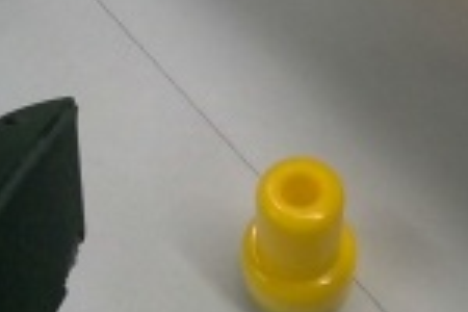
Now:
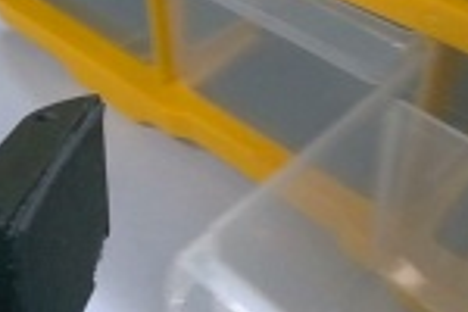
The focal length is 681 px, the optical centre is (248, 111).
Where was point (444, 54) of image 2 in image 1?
out of view
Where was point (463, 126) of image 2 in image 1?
out of view
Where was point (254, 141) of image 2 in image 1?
out of view
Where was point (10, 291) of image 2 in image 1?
on the gripper
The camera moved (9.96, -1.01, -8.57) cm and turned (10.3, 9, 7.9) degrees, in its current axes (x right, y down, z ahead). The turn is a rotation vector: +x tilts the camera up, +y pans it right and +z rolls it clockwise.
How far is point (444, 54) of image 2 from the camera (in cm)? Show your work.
Match in image 1: out of view, so can't triangulate
Depth ≈ 18.4 cm
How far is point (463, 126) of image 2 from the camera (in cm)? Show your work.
Match in image 1: out of view, so can't triangulate
Depth ≈ 19.4 cm
